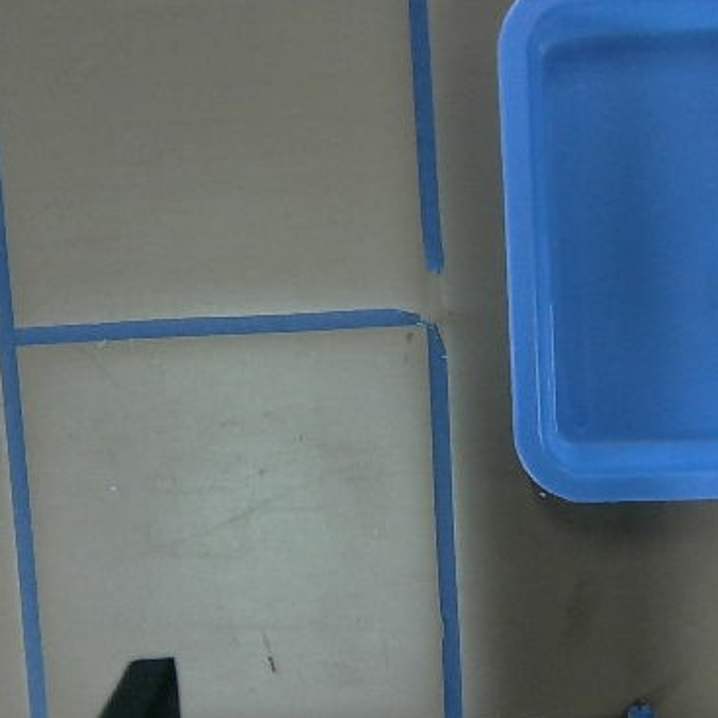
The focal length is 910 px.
**How far is the blue tray near <683, 102> from the end effector fingertips? (in millimeters) No need to be exact. Format: JSON**
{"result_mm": 395}

